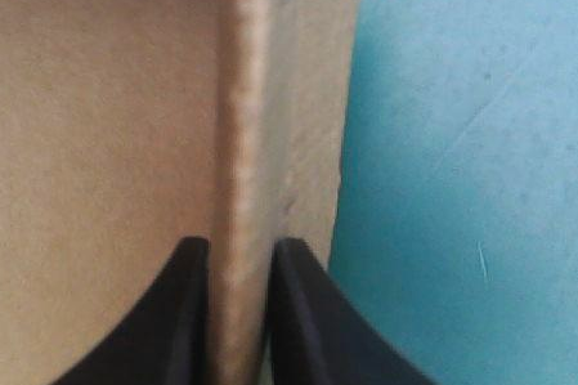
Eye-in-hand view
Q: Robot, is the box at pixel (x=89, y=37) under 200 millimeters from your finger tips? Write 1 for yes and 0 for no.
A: 1
